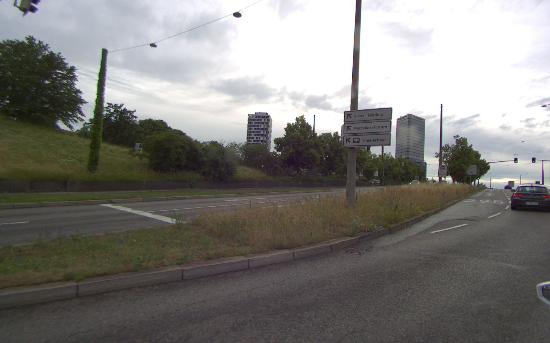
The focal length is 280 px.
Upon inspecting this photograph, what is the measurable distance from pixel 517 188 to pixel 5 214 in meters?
22.3

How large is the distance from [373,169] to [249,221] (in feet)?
248

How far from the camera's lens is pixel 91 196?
512 inches

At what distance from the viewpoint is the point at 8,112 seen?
34.8 metres

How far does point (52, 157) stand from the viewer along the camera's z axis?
23687mm

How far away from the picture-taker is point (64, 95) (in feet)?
105

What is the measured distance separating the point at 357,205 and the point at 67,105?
117 ft

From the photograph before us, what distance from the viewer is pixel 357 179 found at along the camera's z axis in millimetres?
65303

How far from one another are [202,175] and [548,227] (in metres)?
27.2

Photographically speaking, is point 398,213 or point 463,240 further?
point 398,213

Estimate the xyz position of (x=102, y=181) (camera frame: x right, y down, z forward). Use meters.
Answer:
(-13.90, 0.58, 22.50)

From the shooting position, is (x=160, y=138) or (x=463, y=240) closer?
(x=463, y=240)

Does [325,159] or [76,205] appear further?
[325,159]

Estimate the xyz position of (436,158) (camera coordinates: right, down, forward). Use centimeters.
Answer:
(2540, -230, 4496)

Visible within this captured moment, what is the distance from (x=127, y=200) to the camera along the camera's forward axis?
13.7 metres

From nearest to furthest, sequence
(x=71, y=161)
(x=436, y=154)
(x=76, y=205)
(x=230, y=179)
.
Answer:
(x=76, y=205), (x=71, y=161), (x=230, y=179), (x=436, y=154)

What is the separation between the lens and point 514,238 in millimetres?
7457

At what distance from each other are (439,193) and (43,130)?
37894 millimetres

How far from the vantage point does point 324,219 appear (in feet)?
25.8

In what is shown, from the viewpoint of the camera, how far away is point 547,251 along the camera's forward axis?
5.96 m

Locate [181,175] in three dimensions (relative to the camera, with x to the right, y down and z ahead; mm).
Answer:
(-9803, 162, 28910)

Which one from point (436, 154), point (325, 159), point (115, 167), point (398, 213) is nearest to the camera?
point (398, 213)

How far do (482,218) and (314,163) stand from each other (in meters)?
45.7
